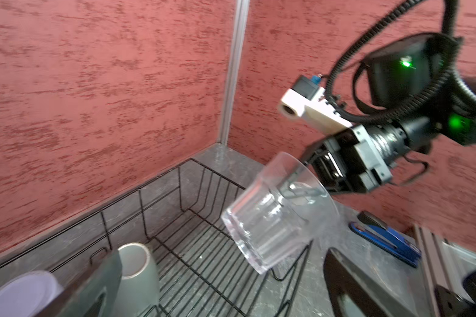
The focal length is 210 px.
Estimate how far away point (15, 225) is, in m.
0.41
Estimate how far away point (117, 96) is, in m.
0.48
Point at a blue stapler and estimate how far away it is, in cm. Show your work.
Location: (373, 229)
Endpoints: (381, 248), (393, 229)
Size in pixels = sqrt((393 - 381)^2 + (248 - 229)^2) = 22 px
Real size ≈ 5.5 cm
Distance from the camera = focal length * real size / size in pixels = 210 * 5.5 / 22 = 52.5 cm
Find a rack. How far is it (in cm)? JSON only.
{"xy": [215, 292], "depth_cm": 38.7}
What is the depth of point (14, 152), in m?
0.37
